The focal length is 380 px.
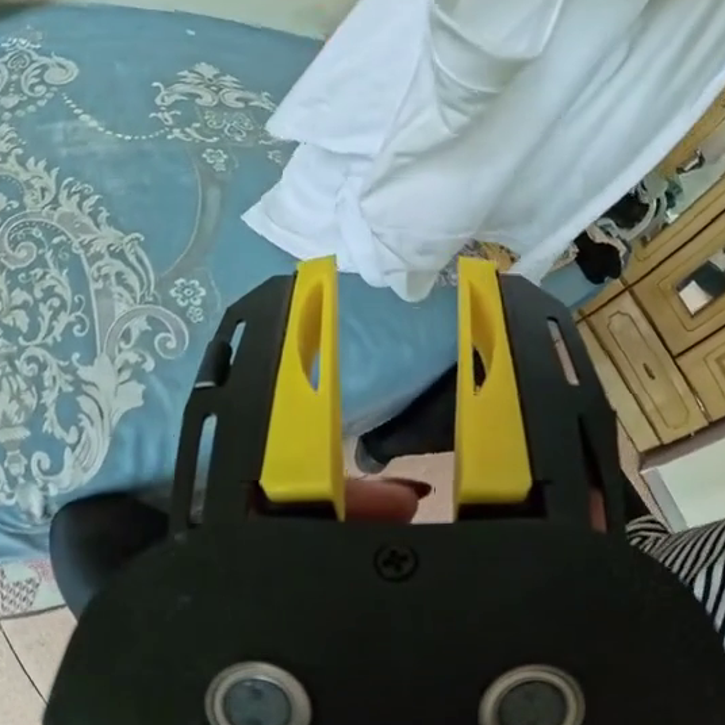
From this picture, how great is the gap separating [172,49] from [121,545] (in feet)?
2.843

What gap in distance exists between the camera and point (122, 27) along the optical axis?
521 millimetres

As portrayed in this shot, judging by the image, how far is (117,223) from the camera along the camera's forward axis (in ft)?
1.356

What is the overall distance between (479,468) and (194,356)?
396mm

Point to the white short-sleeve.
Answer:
(580, 34)

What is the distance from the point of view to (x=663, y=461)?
1.542 meters

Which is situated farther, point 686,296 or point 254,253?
point 686,296

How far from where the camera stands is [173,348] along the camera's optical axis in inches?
15.70

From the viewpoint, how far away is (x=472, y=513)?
0.225 feet

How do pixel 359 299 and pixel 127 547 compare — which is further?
pixel 359 299

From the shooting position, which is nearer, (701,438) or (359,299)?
(359,299)

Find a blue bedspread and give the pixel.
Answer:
[12, 264]

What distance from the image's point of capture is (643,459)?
1708 mm

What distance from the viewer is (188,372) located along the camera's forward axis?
15.62 inches

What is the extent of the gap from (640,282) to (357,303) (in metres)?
1.642

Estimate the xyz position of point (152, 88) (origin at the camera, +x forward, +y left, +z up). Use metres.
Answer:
(0.512, 0.399, 0.464)

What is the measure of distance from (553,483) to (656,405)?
2.085 m

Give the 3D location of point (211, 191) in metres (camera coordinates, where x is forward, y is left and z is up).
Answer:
(0.500, 0.228, 0.240)

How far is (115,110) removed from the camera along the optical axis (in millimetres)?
462
